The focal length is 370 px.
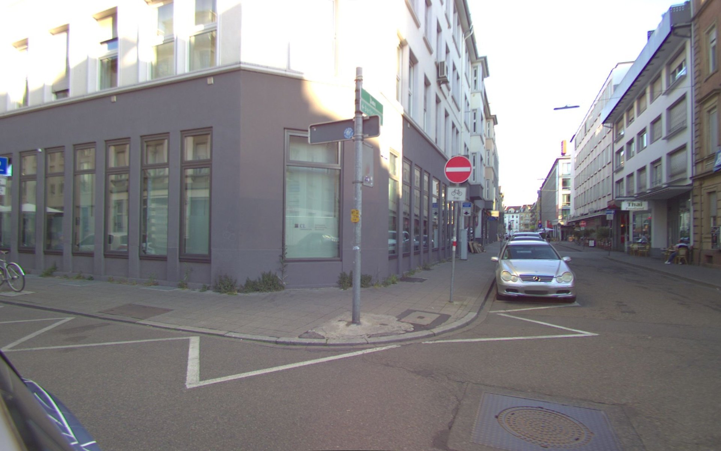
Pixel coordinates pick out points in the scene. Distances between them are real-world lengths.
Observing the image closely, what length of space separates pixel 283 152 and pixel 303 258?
262 cm

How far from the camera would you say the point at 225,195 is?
28.6 feet

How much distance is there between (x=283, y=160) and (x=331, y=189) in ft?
5.02

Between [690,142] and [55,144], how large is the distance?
94.5 feet

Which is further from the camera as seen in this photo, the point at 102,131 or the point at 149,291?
the point at 102,131

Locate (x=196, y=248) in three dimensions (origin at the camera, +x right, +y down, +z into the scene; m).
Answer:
(-4.01, 0.59, 9.50)

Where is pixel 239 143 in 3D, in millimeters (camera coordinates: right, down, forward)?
(-2656, -1812, 8607)

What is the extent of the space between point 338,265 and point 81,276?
7581 mm

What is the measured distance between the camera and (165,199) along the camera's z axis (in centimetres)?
1014

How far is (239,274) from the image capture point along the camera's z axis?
859 cm

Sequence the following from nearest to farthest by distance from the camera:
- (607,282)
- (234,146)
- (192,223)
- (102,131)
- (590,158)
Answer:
1. (234,146)
2. (192,223)
3. (102,131)
4. (607,282)
5. (590,158)

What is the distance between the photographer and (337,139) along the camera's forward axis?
6.58 metres

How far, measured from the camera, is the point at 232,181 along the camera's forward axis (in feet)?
28.5

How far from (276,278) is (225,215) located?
186 centimetres

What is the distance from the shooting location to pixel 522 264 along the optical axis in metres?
9.03

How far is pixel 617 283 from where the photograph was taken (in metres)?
12.0

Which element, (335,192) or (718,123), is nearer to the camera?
(335,192)

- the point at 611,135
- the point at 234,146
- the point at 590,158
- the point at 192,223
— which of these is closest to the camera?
the point at 234,146

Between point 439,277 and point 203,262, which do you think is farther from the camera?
point 439,277

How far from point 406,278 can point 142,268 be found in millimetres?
7578

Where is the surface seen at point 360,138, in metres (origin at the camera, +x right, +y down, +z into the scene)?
(0.09, -1.38, 6.20)

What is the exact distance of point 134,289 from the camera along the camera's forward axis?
9.08 meters

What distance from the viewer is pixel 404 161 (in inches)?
478
